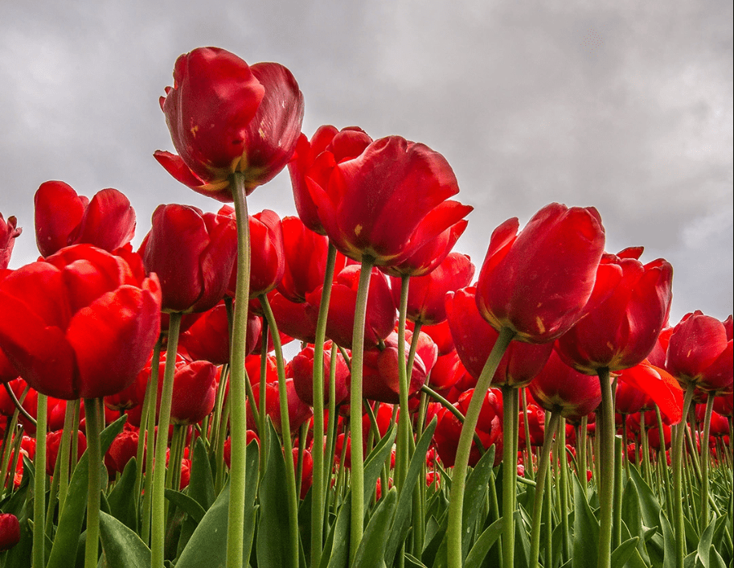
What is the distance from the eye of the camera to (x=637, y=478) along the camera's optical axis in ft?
3.12

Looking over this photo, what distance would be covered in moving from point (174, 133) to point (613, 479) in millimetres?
428

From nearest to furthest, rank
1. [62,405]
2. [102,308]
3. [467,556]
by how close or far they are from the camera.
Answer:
[102,308] < [467,556] < [62,405]

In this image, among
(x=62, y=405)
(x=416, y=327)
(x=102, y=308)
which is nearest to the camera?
(x=102, y=308)

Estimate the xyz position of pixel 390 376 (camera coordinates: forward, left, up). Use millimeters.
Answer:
(579, -25, -99)

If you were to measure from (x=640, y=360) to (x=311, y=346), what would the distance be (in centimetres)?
47

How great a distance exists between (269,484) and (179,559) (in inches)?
5.9

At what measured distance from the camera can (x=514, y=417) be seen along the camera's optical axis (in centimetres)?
53

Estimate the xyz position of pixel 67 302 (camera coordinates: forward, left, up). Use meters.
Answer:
(0.33, 0.18, -0.01)

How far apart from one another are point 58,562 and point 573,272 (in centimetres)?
43

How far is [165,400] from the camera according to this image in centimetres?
36

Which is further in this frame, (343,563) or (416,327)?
(416,327)

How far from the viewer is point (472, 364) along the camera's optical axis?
19.1 inches

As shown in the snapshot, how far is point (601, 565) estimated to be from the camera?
436 millimetres

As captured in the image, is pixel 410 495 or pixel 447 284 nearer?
pixel 410 495

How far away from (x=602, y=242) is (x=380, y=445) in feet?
0.95

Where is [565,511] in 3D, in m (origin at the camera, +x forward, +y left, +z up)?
(0.65, -0.24, -0.27)

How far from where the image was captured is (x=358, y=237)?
0.42 m

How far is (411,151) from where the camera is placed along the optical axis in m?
0.41

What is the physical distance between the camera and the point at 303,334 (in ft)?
2.09

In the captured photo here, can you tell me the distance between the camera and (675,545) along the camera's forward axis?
2.30 feet

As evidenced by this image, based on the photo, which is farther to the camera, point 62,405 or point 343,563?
point 62,405

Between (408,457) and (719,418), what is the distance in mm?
2344
